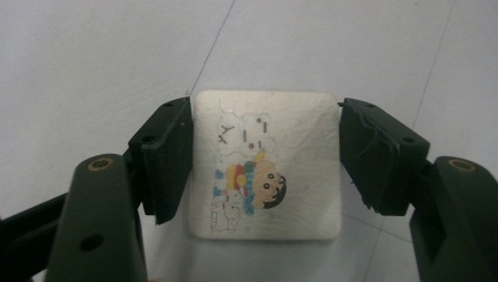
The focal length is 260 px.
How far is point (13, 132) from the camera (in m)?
0.104
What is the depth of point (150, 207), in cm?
7.3
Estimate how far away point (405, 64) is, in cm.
11.0
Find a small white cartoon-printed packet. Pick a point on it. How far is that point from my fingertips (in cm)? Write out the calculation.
Where the fingertips would meet: at (260, 130), depth: about 10.8 cm
Small white cartoon-printed packet: at (264, 189), depth: about 8.8 cm
Ahead = object depth - fingertip depth = 8.8 - 10.8 = -2.0 cm
Right of the fingertips: about 0.1 cm
Down from the fingertips: about 2.1 cm
Total distance = sqrt(ahead^2 + right^2 + down^2) = sqrt((-2.0)^2 + 0.1^2 + 2.1^2) = 2.9 cm
